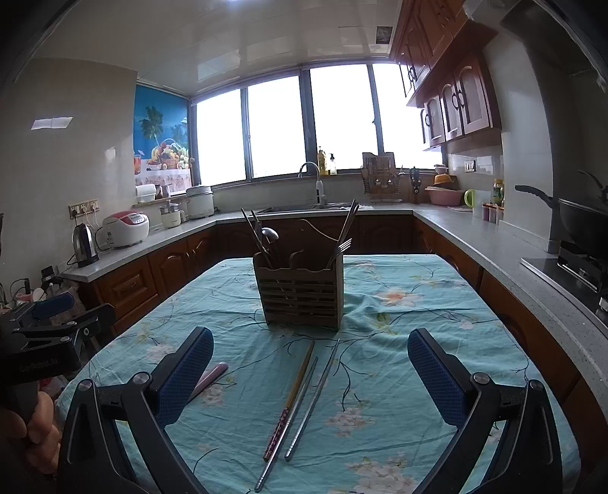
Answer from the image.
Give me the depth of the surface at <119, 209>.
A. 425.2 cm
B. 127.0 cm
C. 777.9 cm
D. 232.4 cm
B.
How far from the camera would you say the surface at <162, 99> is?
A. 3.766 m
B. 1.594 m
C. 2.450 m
B.
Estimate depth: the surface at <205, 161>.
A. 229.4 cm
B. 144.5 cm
A.
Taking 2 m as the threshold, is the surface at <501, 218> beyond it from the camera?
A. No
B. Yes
A.
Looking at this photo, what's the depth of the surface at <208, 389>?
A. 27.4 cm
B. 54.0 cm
A.
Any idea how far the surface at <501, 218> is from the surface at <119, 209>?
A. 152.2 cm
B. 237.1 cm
B.
